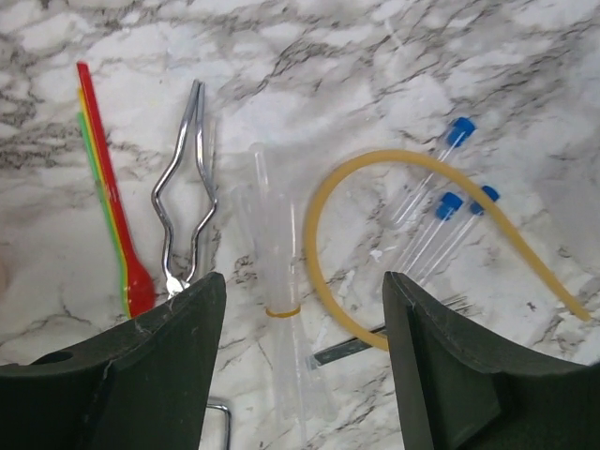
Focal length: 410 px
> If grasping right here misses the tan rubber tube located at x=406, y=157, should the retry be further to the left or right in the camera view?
Right.
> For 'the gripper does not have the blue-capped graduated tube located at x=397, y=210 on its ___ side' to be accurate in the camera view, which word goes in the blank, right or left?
Left.
